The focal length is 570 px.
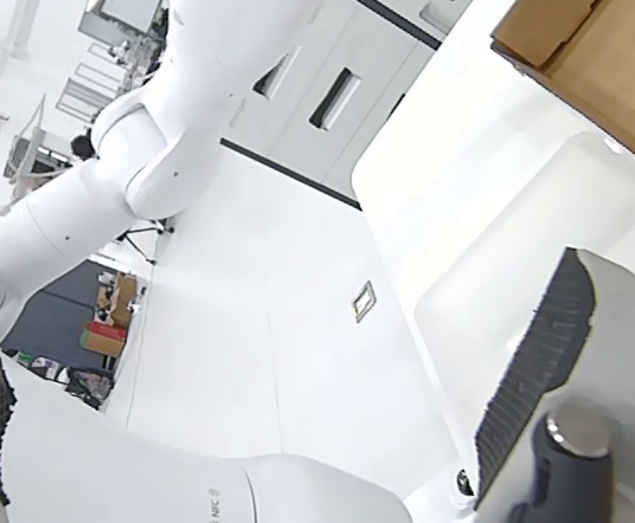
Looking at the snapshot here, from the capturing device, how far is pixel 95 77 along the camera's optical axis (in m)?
5.472

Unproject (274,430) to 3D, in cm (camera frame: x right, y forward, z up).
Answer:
(-25.0, 271.9, -82.0)

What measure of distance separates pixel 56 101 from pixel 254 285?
380.0cm

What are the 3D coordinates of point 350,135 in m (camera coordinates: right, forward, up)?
(0.045, 1.086, 0.236)

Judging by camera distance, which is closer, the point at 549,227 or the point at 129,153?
the point at 549,227

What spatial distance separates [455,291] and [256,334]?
114.09 inches

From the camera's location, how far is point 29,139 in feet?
18.875

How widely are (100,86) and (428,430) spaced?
502.5 centimetres

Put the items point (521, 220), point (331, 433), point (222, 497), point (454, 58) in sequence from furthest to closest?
point (331, 433) > point (454, 58) > point (222, 497) > point (521, 220)

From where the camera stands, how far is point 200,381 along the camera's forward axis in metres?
3.698

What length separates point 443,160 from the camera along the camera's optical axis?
0.744 metres

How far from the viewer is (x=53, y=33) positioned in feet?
19.154

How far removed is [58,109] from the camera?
5.729 m

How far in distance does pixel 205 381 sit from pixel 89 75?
354.7cm

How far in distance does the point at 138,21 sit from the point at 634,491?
552.2 centimetres

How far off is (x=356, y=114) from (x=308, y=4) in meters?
0.641

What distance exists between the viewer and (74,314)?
5.720m

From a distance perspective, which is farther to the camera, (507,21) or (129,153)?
(507,21)

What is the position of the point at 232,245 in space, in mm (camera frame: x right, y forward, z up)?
(-698, 4212, 109)

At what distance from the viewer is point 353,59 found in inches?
39.25

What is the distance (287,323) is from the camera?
300.8 centimetres

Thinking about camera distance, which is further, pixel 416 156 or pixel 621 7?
pixel 416 156

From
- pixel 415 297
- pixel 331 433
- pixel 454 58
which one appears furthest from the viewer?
pixel 331 433
